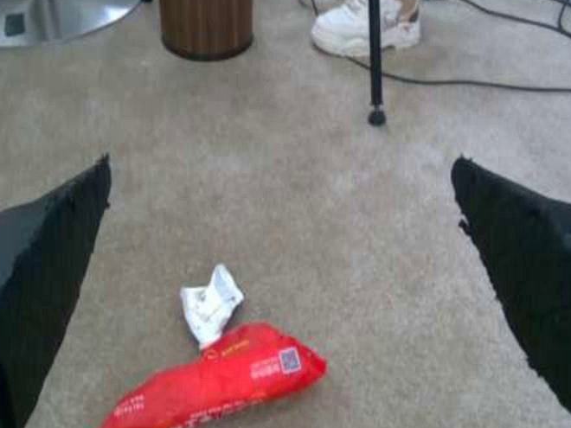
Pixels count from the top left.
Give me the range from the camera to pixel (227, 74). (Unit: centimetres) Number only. 90
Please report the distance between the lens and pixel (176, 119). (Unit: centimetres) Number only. 79
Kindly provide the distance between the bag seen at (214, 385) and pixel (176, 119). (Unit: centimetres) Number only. 46
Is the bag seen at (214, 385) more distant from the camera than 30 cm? Yes.
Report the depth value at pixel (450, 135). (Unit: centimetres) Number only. 83
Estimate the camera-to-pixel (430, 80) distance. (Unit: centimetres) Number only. 95
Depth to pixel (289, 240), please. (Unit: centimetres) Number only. 63
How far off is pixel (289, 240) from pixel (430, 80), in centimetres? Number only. 52
